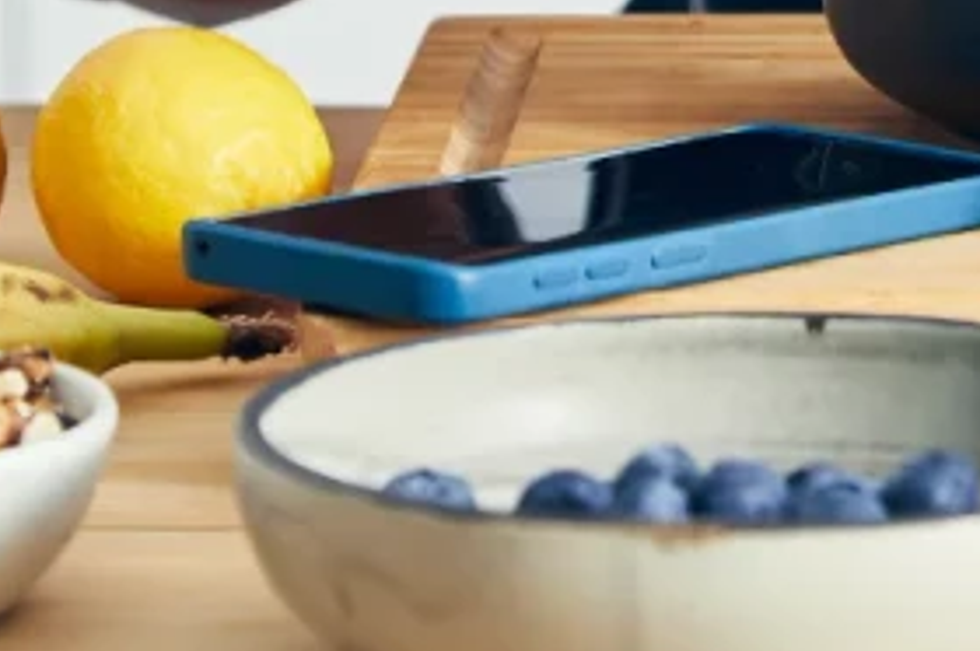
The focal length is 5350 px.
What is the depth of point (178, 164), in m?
1.278
